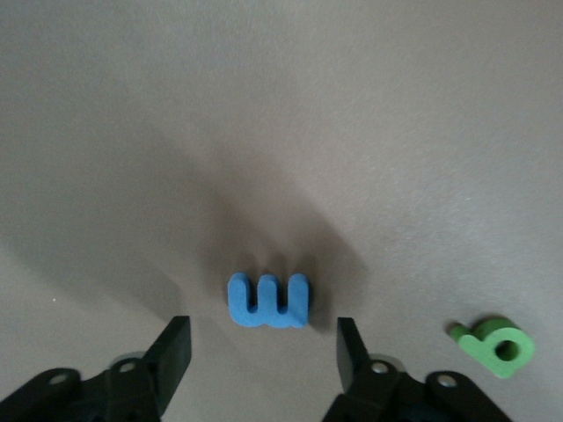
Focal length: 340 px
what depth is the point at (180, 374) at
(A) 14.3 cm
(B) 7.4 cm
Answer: A
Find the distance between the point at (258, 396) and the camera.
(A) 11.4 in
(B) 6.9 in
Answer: B
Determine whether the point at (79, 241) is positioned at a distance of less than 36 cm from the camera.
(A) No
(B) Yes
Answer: B
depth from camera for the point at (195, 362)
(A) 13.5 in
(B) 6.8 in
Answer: B
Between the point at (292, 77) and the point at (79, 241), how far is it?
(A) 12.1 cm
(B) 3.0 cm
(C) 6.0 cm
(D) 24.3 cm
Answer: A
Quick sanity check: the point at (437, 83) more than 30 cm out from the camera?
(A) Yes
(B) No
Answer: B
